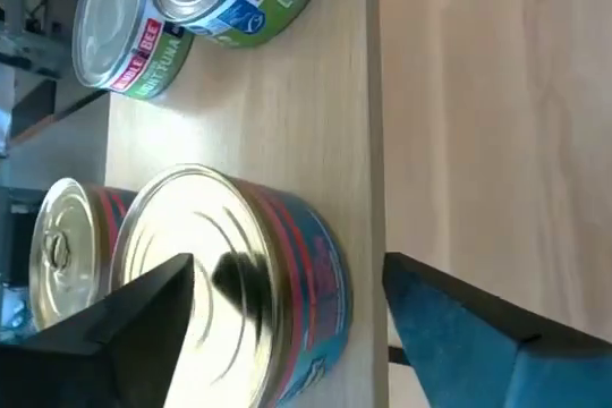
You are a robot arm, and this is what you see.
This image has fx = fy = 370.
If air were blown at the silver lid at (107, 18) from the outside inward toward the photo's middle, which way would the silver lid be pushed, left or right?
Right

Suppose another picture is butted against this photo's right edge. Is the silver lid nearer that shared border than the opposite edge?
No

